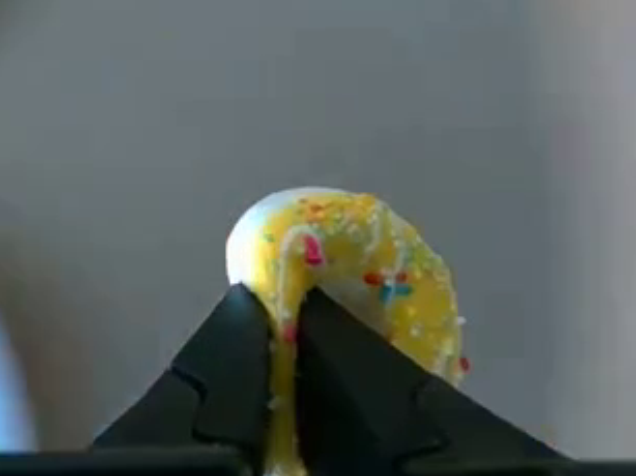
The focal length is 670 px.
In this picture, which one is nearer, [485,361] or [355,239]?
[355,239]

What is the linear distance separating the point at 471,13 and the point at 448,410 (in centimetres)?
13.6

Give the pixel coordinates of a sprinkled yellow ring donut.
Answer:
[361, 288]

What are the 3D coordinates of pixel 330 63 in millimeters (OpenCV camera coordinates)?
(3, -46, 177)

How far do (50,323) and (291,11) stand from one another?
0.10 m

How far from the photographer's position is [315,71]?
0.580ft

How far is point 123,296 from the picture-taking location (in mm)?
173

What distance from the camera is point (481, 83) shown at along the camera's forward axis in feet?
0.58

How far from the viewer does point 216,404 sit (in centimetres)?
6.7

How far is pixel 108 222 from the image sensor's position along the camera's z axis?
0.570 feet

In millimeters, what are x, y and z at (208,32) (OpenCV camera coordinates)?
(-30, -56, 176)

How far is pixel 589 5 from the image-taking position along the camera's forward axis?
18.0 centimetres

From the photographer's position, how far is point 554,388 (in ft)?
0.58

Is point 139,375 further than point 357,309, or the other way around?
point 139,375

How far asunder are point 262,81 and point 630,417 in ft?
0.41

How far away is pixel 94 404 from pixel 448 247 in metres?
0.10

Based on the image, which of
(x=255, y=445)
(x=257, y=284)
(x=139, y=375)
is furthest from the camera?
(x=139, y=375)

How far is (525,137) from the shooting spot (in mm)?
178
